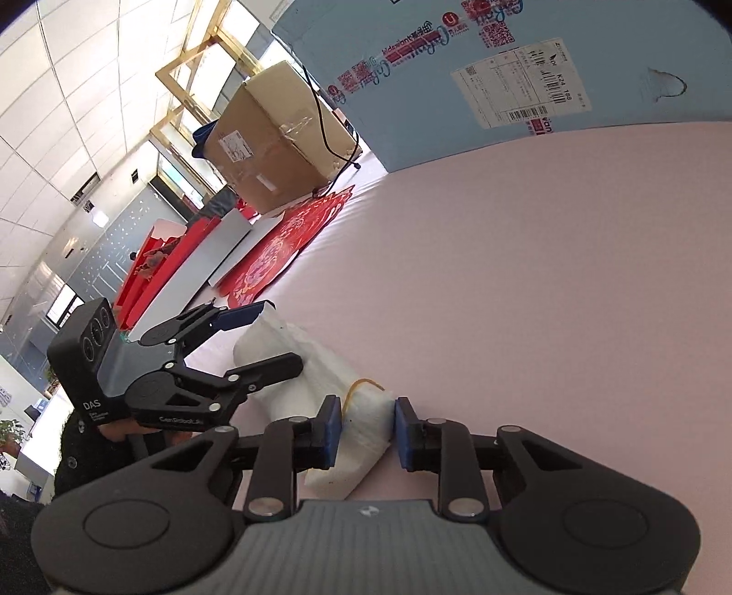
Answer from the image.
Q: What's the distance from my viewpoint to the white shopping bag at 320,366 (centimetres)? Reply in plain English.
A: From the viewpoint of this photo, the white shopping bag at 320,366 is 21.4 centimetres away.
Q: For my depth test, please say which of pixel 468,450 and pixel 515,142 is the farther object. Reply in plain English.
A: In terms of distance to the camera, between pixel 468,450 and pixel 515,142 the larger belongs to pixel 515,142.
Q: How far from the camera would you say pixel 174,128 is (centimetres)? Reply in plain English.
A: The z-distance from the camera to pixel 174,128 is 367.7 centimetres.
